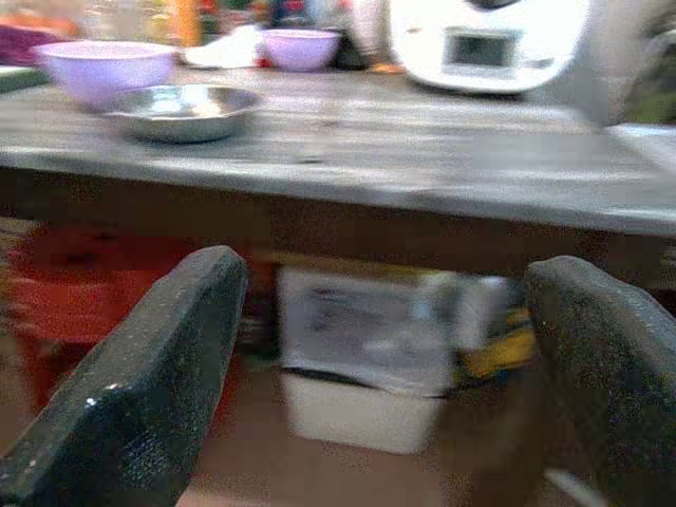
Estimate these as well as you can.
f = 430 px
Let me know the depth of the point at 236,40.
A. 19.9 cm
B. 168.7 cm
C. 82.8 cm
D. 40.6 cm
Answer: C.
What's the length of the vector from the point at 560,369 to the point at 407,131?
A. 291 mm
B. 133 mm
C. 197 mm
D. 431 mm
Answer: D.
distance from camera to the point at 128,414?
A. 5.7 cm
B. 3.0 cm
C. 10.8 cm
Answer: A.
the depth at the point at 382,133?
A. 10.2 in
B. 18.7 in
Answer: B.
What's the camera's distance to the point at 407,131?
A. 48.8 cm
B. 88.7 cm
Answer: A.
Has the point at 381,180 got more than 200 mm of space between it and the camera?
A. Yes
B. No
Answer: A.
